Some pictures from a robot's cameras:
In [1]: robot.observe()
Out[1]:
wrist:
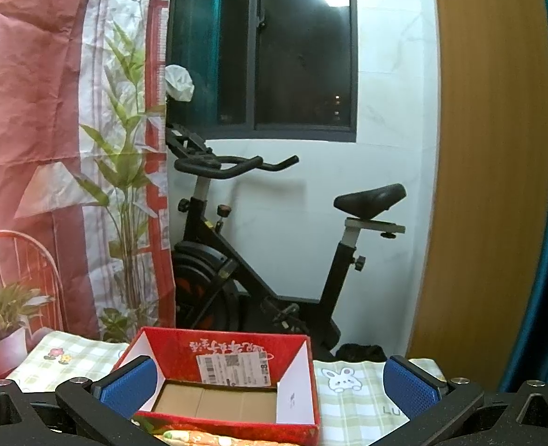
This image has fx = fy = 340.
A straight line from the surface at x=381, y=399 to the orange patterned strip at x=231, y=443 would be 14.9 in long.
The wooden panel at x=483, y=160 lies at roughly 27.6 in from the camera.
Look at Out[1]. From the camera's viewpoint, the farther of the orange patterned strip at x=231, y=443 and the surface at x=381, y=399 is the surface at x=381, y=399.
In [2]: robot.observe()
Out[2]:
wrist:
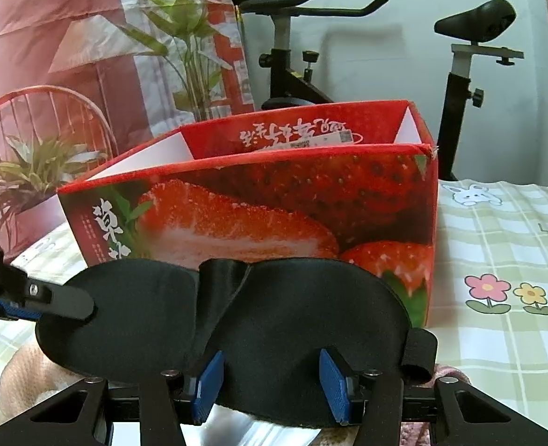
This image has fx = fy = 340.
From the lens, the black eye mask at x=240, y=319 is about 6.2 in away.
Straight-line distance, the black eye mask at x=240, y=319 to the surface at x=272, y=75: 45.4 in.
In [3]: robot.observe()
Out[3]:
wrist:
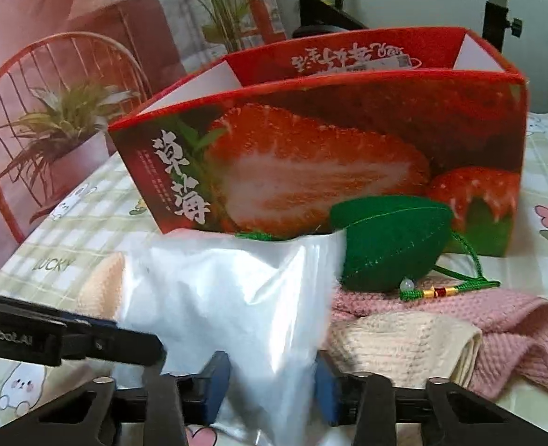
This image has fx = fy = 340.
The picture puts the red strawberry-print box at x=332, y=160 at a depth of 8.7 in.
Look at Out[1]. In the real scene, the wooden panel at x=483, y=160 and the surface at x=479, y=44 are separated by 11.4 in, point to point.
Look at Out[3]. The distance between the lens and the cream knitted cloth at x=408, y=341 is 5.7 in.
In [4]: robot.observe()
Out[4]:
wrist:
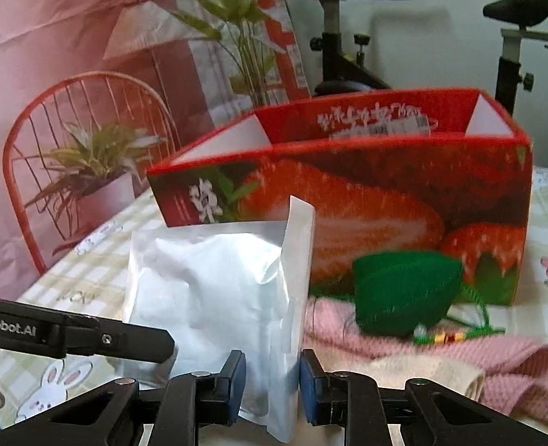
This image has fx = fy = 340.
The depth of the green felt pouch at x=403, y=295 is 7.4 in.
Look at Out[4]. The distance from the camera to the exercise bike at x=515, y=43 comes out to 26.9 in.
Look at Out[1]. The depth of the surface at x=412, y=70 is 49.8 in.
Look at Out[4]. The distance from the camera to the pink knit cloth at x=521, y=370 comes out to 5.8 in.
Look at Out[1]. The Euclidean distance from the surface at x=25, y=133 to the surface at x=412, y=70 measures 53.4 in.
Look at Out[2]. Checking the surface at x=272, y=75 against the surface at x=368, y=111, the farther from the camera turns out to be the surface at x=272, y=75.
